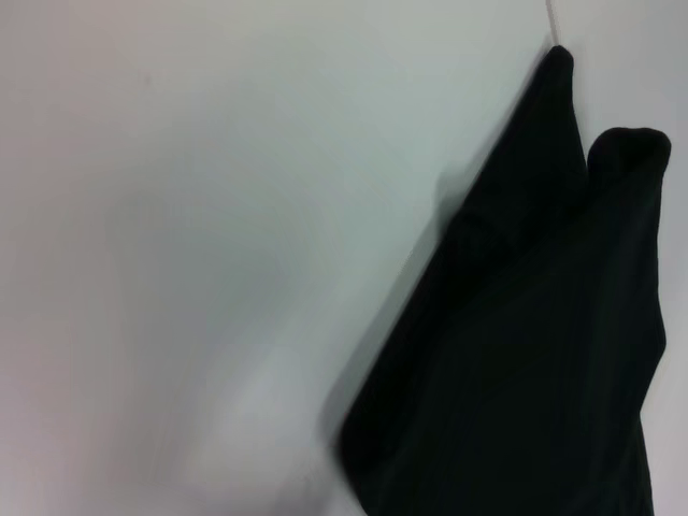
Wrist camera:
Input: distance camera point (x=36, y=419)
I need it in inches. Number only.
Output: 4.6
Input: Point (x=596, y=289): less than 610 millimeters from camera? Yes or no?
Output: Yes
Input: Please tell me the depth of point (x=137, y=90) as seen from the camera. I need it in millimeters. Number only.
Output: 128
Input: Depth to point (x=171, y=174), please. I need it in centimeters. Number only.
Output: 13.6
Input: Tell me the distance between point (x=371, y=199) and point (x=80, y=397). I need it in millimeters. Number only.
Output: 102
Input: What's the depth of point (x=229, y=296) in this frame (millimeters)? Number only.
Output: 151
